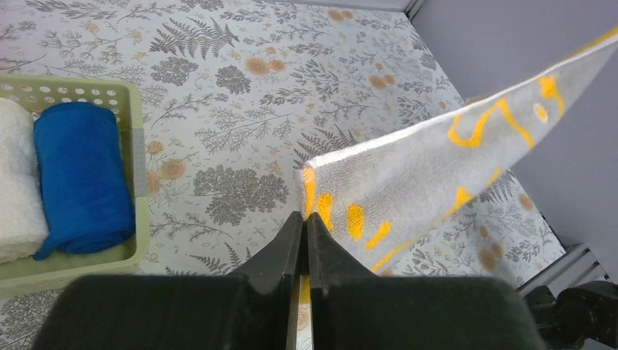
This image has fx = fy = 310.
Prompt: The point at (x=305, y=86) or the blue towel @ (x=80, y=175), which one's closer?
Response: blue towel @ (x=80, y=175)

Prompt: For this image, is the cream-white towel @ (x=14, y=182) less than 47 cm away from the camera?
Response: Yes

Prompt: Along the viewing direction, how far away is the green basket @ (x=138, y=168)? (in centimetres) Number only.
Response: 31.2

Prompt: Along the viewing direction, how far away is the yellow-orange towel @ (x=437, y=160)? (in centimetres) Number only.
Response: 21.2

